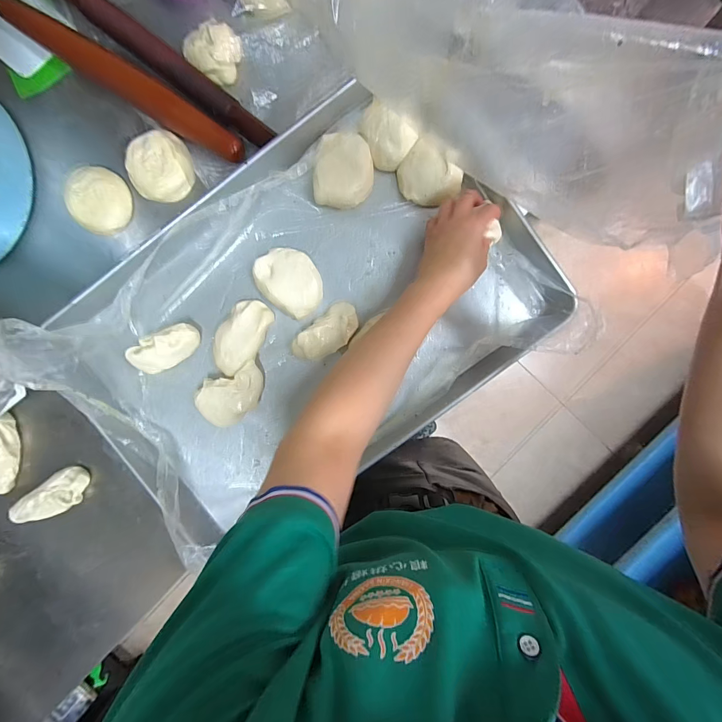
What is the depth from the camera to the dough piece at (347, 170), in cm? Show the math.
Opposite edges: (343, 131), (343, 210)
True span across the view ≈ 10.3 cm
Span in the image = 210 − 131 = 79 px
Focal length ≈ 350 px
Distance from the camera = focal length × true span ÷ span in the image = 350 × 10.3 ÷ 79 = 45.6 cm
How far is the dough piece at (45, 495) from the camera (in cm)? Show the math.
Opposite edges: (11, 522), (88, 470)
True span across the view ≈ 13.0 cm
Span in the image = √((88 − 11)² + (522 − 470)²) = 93 px
Distance from the camera = focal length × true span ÷ span in the image = 350 × 13.0 ÷ 93 = 48.9 cm
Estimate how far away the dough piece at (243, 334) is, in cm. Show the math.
Opposite edges: (259, 300), (221, 373)
True span across the view ≈ 11.1 cm
Span in the image = √((259 − 221)² + (373 − 300)²) = 82 px
Distance from the camera = focal length × true span ÷ span in the image = 350 × 11.1 ÷ 82 = 47.4 cm
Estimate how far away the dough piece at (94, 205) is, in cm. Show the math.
Opposite edges: (64, 200), (133, 200)
True span across the view ≈ 9.2 cm
Span in the image = 133 − 64 = 69 px
Distance from the camera = focal length × true span ÷ span in the image = 350 × 9.2 ÷ 69 = 46.7 cm
